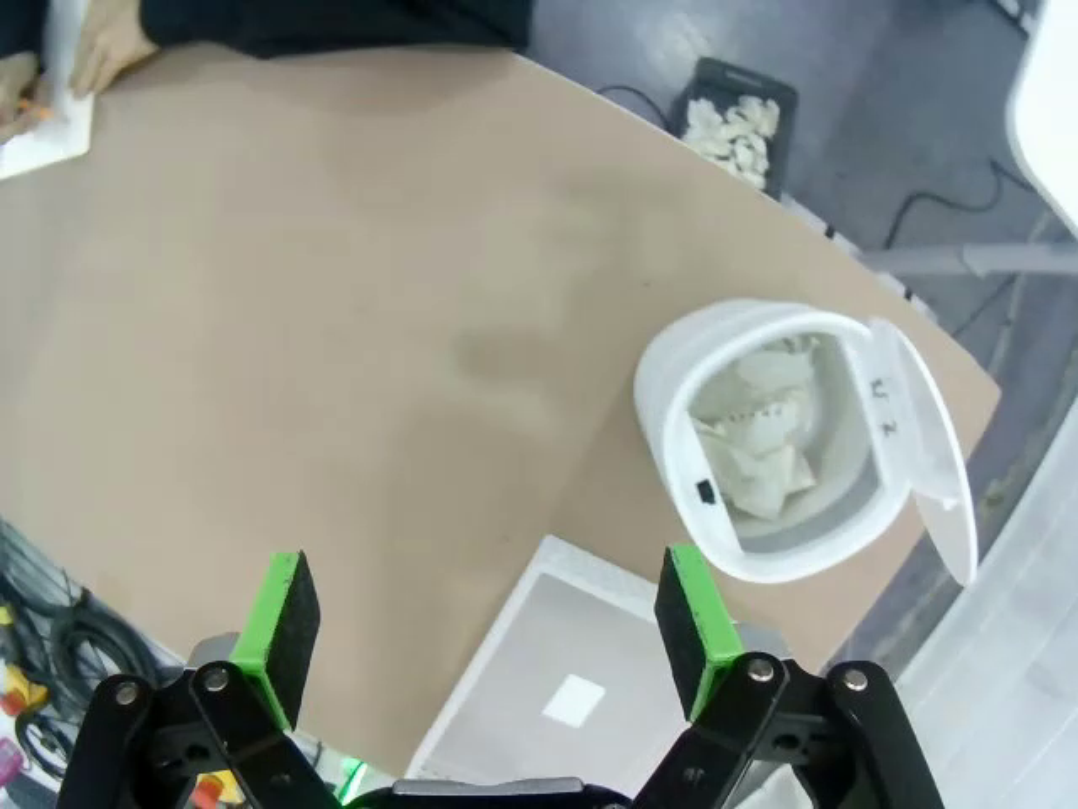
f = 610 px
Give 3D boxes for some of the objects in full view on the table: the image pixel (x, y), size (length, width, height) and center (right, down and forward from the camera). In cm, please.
- white trash can: [875, 433], [13.9, 12.5, 23.0], [12.6, 2.1, 30.1] cm

